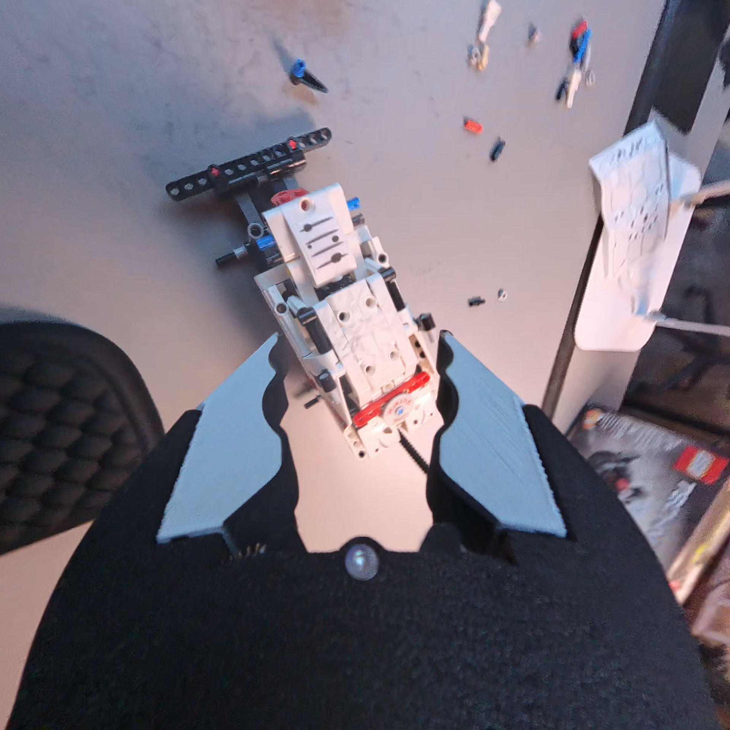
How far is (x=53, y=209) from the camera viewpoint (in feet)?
0.531

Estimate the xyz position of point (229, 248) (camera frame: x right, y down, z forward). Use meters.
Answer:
(-0.088, -0.076, 0.199)

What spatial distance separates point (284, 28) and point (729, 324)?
10.197 feet

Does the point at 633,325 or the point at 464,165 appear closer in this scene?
the point at 464,165

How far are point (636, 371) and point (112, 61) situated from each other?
93.62 inches

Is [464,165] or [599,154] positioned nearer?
[464,165]

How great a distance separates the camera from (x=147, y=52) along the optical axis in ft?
0.526

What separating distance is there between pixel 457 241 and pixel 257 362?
225 mm

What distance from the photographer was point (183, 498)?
6.5cm

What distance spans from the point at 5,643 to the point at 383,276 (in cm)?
34.5

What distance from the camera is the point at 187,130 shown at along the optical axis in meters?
0.175

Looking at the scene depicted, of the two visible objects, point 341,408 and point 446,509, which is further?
point 341,408

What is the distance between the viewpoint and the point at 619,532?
60mm

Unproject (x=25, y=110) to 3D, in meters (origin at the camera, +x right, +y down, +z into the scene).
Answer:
(-0.165, -0.123, 0.149)

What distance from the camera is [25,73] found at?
14.6 cm

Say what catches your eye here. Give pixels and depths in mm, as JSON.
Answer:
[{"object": "grey table", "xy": [99, 99], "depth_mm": 157}]

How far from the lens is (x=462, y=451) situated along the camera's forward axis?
0.077m

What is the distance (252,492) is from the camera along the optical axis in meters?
0.066
